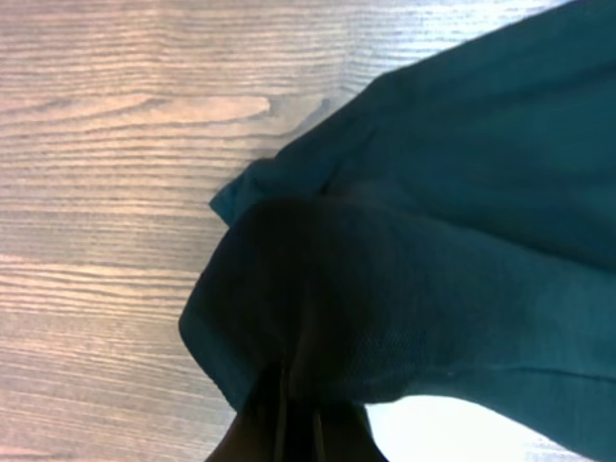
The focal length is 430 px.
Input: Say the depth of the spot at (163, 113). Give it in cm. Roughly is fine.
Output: 30
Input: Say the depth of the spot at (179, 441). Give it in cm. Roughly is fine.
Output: 33
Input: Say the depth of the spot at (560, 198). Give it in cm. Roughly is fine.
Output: 26
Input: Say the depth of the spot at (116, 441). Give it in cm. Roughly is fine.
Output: 34
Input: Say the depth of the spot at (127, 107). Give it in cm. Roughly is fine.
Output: 30
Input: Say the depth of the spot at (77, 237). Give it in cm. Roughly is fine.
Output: 32
